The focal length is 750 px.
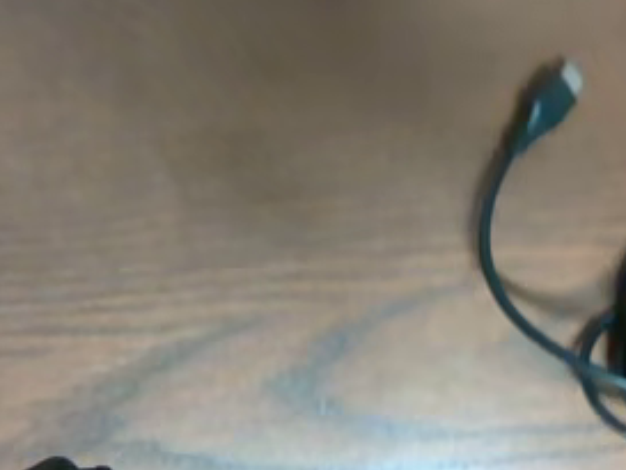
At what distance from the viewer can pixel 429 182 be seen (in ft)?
1.17

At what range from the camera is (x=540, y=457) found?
342 millimetres

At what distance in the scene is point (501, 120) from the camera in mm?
359

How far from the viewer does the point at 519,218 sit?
1.162ft

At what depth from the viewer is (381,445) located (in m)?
0.34

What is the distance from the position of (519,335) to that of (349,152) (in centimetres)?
12.0

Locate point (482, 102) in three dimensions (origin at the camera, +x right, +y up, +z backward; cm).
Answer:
(8.4, 6.6, -36.1)

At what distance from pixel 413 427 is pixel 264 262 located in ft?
0.34

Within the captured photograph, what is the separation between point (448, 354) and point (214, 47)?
18.2 cm

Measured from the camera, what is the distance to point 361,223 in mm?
356

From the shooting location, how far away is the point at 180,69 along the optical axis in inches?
14.38

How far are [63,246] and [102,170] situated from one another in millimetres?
38

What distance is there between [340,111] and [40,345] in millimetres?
170

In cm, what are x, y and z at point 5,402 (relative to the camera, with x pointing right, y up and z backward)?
(-13.0, -7.3, -35.2)

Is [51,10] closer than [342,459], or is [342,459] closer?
[342,459]

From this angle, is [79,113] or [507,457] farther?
[79,113]

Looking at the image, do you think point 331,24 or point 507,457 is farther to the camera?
point 331,24

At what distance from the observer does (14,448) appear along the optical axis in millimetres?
350

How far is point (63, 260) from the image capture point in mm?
357

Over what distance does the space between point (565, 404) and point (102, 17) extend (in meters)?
0.28

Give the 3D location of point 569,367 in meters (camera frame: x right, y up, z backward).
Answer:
(0.124, -0.065, -0.346)
